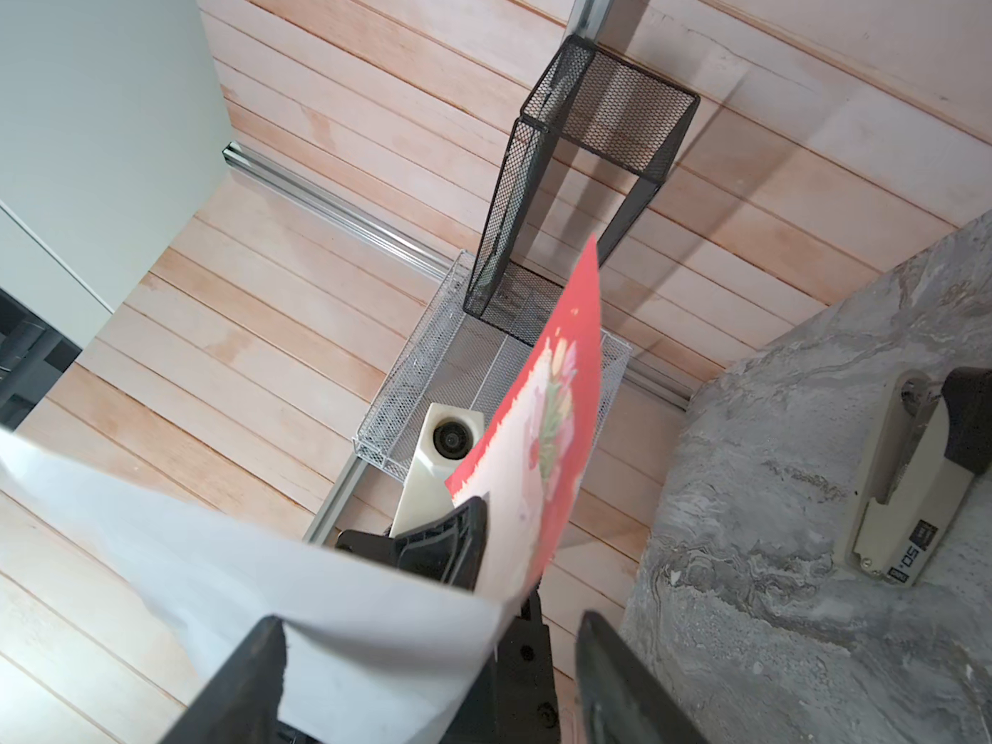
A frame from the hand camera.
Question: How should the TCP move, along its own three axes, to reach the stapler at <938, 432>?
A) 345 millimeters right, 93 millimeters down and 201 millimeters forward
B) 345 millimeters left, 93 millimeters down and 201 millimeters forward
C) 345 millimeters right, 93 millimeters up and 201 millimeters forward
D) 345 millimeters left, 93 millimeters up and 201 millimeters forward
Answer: A)

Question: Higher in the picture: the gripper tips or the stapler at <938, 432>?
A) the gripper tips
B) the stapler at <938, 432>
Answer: B)

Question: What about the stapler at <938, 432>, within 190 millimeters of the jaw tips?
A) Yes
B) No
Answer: B)

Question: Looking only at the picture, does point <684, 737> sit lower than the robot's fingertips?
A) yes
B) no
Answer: A)

